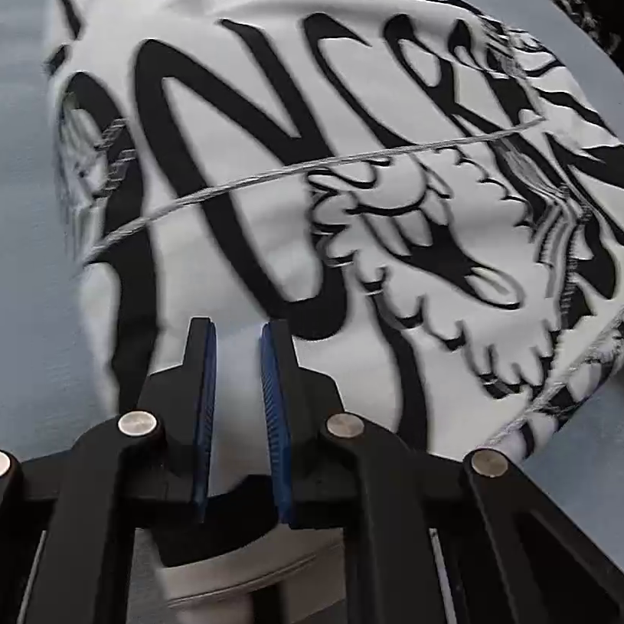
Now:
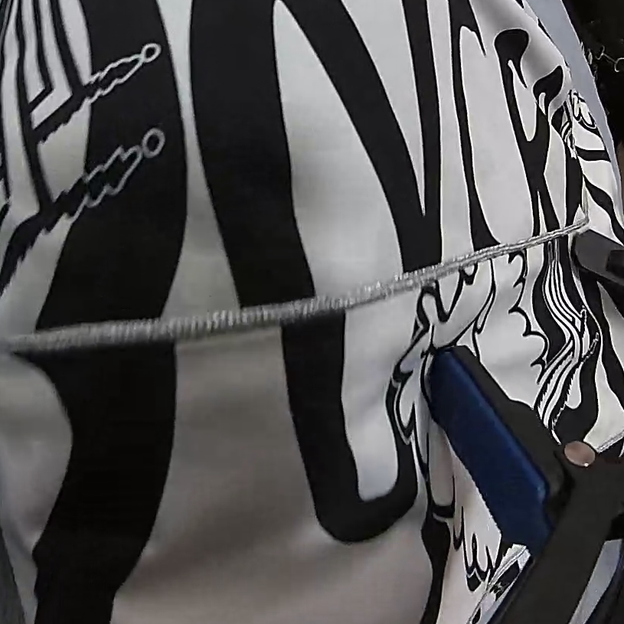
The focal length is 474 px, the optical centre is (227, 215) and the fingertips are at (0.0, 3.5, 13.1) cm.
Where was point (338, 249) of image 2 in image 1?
[217, 166]
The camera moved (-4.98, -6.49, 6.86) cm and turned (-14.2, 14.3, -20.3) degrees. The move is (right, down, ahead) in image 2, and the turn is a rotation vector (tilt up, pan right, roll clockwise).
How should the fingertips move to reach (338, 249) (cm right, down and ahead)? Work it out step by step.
In image 1: (217, 166)
Lens distortion: small
With the camera's turn undone = (217, 166) rotated by (14.2, -14.3, 20.3) degrees = (135, 17)
Shift in y = 17 − 249 = -232 px
Pixels from centre = 17 − 215 = -198 px
Depth = (focal length × move down − pixels from centre × move ahead) / shift = (474 × (-6.49) − (-198) × 6.86) / (-232) = (-3076.26 − (-1358.28)) / (-232) = -1717.98 / (-232) = 7.4 cm
Right of the camera = (x − centre x) × depth / focal length = (338 − 227) × 7.4 / 474 = 1.7 cm
Down from the camera = (y − centre y) × depth / focal length = (249 − 215) × 7.4 / 474 = 0.5 cm
From the fingertips = (right, down, depth) − fingertips = (1.7, 0.5, 7.4) − (0.0, 3.5, 13.1) = (1.7, -3.0, -5.7) cm
Would closing now pinch that exact spot? no
